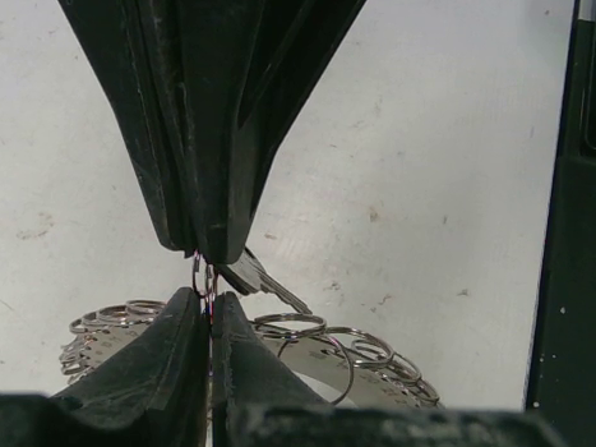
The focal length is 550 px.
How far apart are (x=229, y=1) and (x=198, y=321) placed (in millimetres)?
66

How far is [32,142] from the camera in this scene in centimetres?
39.1

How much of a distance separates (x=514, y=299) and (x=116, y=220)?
0.800 ft

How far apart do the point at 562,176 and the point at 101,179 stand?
11.85 inches

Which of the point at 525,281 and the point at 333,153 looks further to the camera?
the point at 333,153

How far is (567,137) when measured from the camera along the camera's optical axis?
0.389 meters

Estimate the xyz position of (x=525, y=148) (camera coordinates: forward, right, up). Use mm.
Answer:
(386, 148, 49)

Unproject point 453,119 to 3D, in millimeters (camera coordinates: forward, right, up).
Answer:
(401, 106, 72)

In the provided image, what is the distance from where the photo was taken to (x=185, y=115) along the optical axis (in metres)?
0.099

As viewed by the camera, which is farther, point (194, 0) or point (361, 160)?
point (361, 160)

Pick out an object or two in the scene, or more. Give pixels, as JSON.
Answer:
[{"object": "keyring", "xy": [354, 362]}, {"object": "key", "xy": [271, 284]}]

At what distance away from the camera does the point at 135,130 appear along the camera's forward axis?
10.5cm

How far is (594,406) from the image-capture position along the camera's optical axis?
0.941 ft

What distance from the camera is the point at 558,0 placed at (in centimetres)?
47.8

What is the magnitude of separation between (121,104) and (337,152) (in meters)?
0.290

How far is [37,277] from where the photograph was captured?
0.325 metres

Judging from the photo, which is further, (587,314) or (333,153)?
(333,153)

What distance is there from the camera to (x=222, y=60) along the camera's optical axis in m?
0.090
